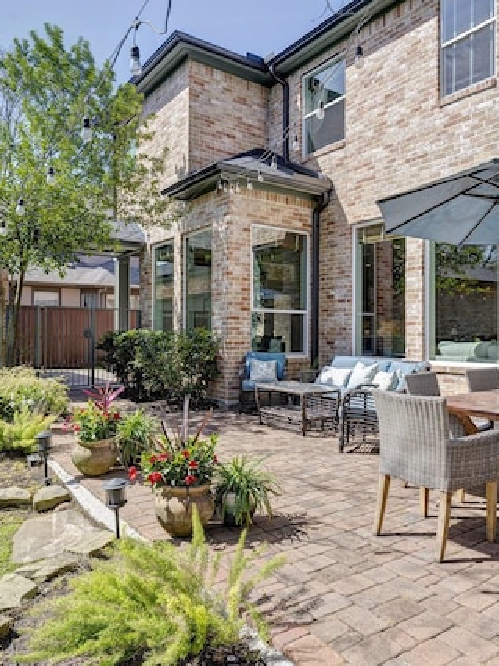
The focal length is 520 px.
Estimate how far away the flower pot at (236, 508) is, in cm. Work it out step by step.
Endpoints: (232, 493), (232, 527)
Physical size ≈ 23.8 cm
Apparent size = 527 - 493 = 34 px
Distance from the camera = focal length · physical size / apparent size = 520 · 23.8 / 34 = 364.0 cm
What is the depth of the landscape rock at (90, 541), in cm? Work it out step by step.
Endpoints: (66, 551), (110, 531)
Physical size ≈ 31.0 cm
Apparent size = √((110 - 66)² + (551 - 531)²) = 48 px
Distance from the camera = focal length · physical size / apparent size = 520 · 31.0 / 48 = 335.8 cm
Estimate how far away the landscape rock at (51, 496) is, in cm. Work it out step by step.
Endpoints: (32, 508), (69, 492)
Physical size ≈ 33.6 cm
Apparent size = √((69 - 32)² + (508 - 492)²) = 40 px
Distance from the camera = focal length · physical size / apparent size = 520 · 33.6 / 40 = 436.8 cm
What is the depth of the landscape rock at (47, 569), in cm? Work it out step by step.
Endpoints: (17, 574), (79, 555)
Physical size ≈ 37.9 cm
Apparent size = √((79 - 17)² + (574 - 555)²) = 65 px
Distance from the camera = focal length · physical size / apparent size = 520 · 37.9 / 65 = 303.2 cm
